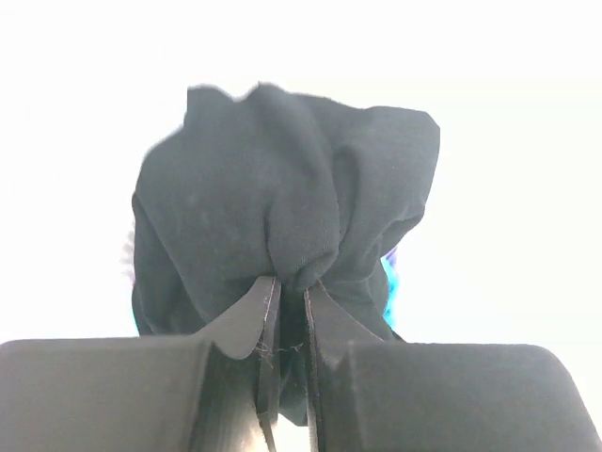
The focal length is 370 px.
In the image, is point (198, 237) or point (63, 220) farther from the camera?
point (63, 220)

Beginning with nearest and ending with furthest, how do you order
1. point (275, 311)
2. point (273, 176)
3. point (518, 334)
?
point (275, 311) < point (273, 176) < point (518, 334)

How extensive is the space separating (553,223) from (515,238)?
4.6 cm

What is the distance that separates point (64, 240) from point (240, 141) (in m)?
0.346

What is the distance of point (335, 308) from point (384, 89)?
35.3cm

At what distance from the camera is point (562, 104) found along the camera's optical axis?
0.402m

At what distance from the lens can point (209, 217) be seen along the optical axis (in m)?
0.131

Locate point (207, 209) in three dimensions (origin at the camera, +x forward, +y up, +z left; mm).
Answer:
(131, 7, 31)

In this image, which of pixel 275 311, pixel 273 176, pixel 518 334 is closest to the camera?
pixel 275 311

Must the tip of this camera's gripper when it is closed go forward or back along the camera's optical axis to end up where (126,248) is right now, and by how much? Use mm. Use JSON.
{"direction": "forward", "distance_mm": 242}

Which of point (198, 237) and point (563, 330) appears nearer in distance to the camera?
point (198, 237)

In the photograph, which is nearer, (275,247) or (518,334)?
(275,247)

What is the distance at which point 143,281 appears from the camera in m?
0.152

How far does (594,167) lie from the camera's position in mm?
405

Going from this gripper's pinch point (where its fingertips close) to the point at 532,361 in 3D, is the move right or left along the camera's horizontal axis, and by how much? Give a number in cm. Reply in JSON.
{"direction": "right", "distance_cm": 2.3}

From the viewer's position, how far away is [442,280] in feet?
1.275

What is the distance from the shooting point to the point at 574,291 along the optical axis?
38.8 centimetres

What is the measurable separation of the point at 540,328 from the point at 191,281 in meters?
0.396

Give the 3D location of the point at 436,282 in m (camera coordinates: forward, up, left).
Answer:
(0.388, -0.055, -0.151)

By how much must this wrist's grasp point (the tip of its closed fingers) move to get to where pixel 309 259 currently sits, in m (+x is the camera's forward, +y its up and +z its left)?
(-0.033, 0.009, -0.006)

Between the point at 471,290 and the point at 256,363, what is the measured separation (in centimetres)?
37.7

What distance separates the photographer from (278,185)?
12.6cm

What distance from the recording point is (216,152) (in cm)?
13.7

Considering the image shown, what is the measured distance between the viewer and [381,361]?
0.034m

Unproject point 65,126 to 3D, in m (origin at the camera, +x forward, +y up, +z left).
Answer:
(0.410, 0.115, 0.257)

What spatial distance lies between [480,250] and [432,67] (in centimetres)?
20.2

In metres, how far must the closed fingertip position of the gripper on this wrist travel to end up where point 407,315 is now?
0.273
